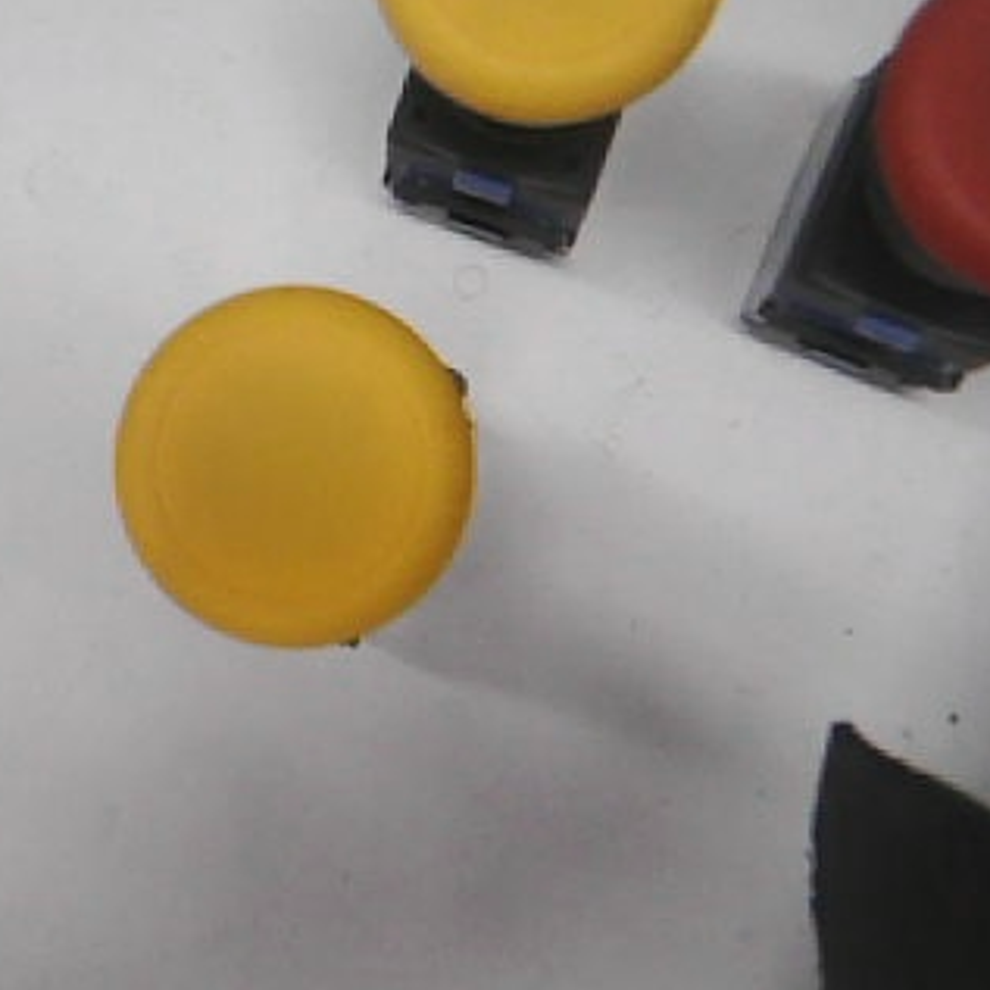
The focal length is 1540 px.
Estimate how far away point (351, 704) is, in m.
0.234
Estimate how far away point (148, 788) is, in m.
0.235
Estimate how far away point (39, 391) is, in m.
0.238
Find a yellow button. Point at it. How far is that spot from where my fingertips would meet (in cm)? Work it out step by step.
Where the fingertips would meet: pixel (350, 968), depth ≈ 11.6 cm
Yellow button: pixel (295, 435), depth ≈ 16.0 cm
Ahead = object depth − fingertip depth = 16.0 − 11.6 = 4.4 cm
Right of the fingertips ≈ -0.6 cm
Down from the fingertips ≈ -4.3 cm
Distance = √(ahead² + right² + down²) = √(4.4² + (-0.6)² + (-4.3)²) = 6.2 cm
